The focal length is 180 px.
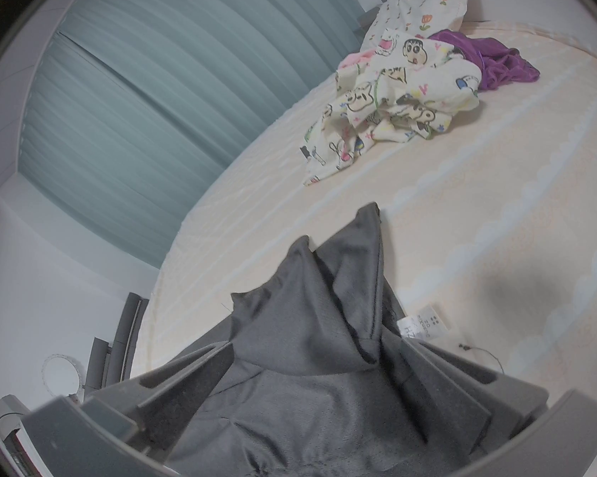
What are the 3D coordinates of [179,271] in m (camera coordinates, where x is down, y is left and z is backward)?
(0.111, 0.430, -0.599)

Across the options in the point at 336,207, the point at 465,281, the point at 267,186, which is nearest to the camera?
the point at 465,281

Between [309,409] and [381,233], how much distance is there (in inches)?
6.10

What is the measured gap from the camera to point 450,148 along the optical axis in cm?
14.6

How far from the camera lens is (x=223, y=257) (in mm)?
364

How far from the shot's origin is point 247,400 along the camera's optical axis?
139 mm

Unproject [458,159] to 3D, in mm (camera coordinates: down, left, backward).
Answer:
(-80, -153, -134)

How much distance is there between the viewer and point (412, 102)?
0.534ft

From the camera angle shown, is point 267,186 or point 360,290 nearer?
point 360,290

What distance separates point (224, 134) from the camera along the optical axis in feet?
4.238

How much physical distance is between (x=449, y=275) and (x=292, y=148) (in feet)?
1.464

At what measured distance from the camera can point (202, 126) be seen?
1.219m

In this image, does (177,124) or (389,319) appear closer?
(389,319)

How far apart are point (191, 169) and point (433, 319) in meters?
1.784

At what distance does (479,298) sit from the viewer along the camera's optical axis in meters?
0.079

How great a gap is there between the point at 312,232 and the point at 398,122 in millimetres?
180

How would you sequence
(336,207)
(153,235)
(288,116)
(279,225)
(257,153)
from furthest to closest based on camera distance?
(153,235) > (288,116) > (257,153) > (279,225) > (336,207)

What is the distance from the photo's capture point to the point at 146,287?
1.865 metres

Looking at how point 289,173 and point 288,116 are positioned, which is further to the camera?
point 288,116

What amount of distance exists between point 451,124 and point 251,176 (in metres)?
0.523

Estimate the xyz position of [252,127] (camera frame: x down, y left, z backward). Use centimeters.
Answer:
(-84.7, 35.6, -129.1)

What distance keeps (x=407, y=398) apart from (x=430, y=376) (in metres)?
0.036

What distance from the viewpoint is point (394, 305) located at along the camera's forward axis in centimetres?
11.3
